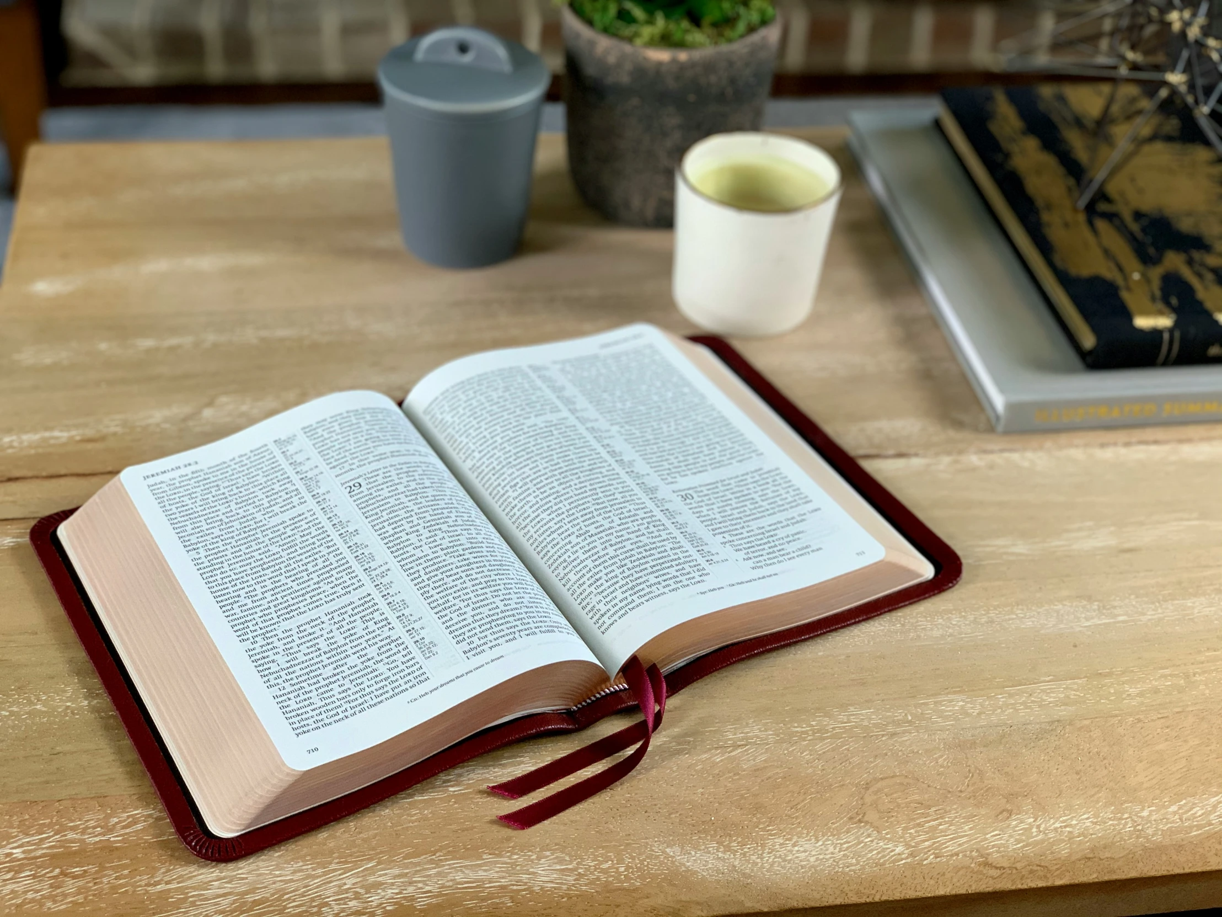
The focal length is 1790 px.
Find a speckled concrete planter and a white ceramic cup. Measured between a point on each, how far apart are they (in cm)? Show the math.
Speckled concrete planter: pixel (654, 111), depth: about 86.7 cm
White ceramic cup: pixel (749, 244), depth: about 80.5 cm
Offset in the image plane: about 8.2 cm
Depth offset = 86.7 - 80.5 = 6.2 cm
Total distance = sqrt(offset in the image plane^2 + depth offset^2) = sqrt(8.2^2 + 6.2^2) = 10.3 cm
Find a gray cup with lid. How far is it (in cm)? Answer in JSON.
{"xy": [463, 140], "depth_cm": 82.4}
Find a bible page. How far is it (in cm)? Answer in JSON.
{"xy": [632, 485], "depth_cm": 71.7}
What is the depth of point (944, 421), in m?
0.80
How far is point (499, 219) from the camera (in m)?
0.86
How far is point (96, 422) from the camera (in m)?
0.77
